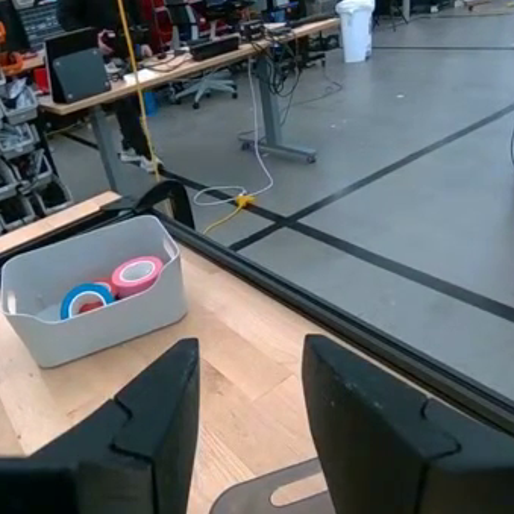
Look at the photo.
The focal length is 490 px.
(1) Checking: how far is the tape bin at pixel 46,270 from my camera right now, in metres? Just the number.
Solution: 0.61
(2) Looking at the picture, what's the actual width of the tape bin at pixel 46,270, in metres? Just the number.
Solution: 0.18
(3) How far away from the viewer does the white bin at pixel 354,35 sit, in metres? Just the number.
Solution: 4.86
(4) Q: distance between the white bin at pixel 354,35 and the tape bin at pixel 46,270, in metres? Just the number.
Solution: 5.15
